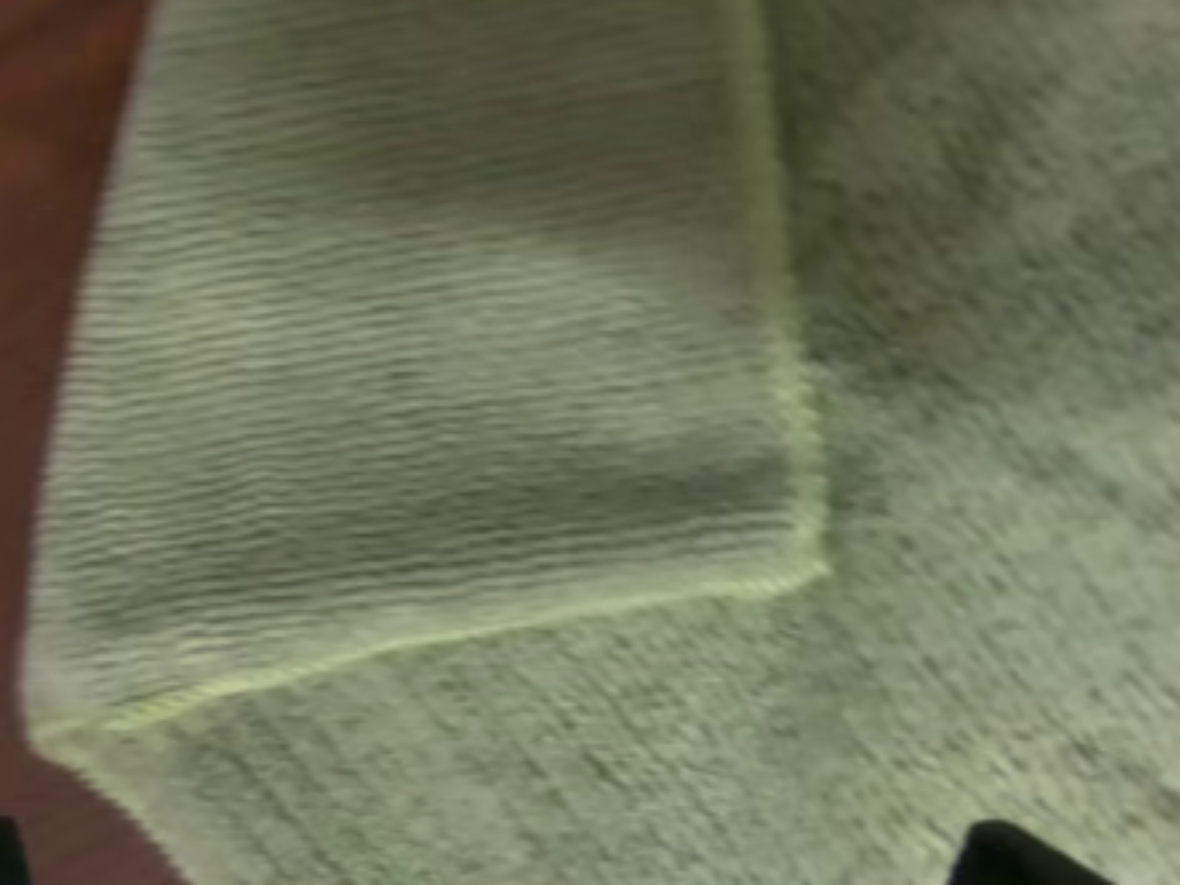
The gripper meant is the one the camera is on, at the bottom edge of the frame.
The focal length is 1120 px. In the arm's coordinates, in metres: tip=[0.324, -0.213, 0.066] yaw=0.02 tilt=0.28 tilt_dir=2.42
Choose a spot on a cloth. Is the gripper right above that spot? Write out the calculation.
Cloth: pixel (555, 810)
Where the gripper would land: (574, 579)
Offset right in the image: about -0.002 m
Offset up in the image: about -0.040 m
Image right, in the arm's axes = (cos(yaw), sin(yaw)) = (cos(0.02), sin(0.02)) = (1.000, 0.020)
Image up, in the arm's axes = (-sin(yaw), cos(yaw)) = (-0.020, 1.000)
Move = offset right * image right + offset up * image up = -0.002 * (1.000, 0.020) + (-0.040) * (-0.020, 1.000) = (-0.001, -0.040) m
Target = tip + move = (0.324, -0.213) + (-0.001, -0.040) = (0.323, -0.253) m
Distance to move = sqrt((-0.001)^2 + (-0.040)^2) = 0.040 m
Lined up (within 0.02 m)? 0.040 >= 0.02, so no
